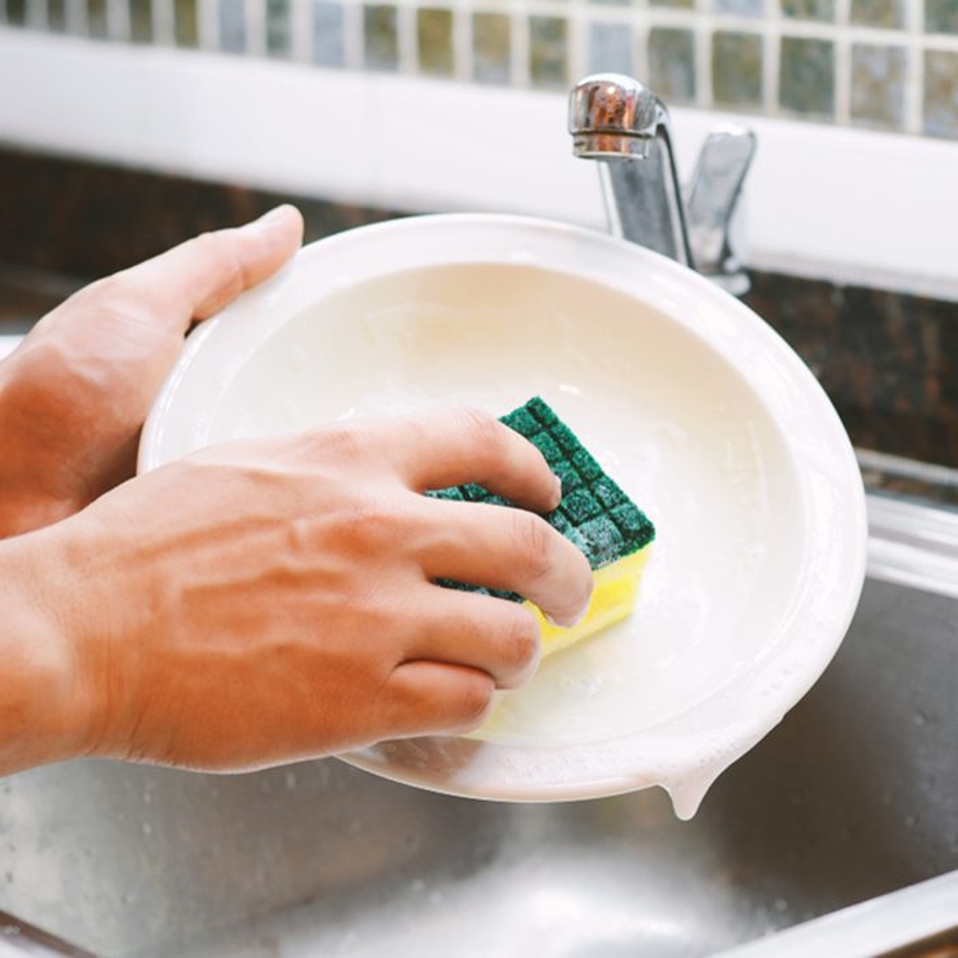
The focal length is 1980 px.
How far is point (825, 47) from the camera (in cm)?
77.3
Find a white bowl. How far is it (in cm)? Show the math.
Location: (649, 434)
Edges: (304, 248), (813, 680)
Apparent size = sqrt((813 - 304)^2 + (680 - 248)^2) = 668 px
Actual size: about 20.8 cm
Distance = focal length * actual size / apparent size = 1980 * 20.8 / 668 = 61.7 cm
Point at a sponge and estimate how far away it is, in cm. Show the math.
Location: (578, 523)
Edges: (531, 400), (613, 622)
Apparent size = sqrt((613 - 531)^2 + (622 - 400)^2) = 237 px
Actual size: about 6.9 cm
Distance = focal length * actual size / apparent size = 1980 * 6.9 / 237 = 57.6 cm
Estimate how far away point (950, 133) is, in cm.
76.8
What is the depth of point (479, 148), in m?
0.838
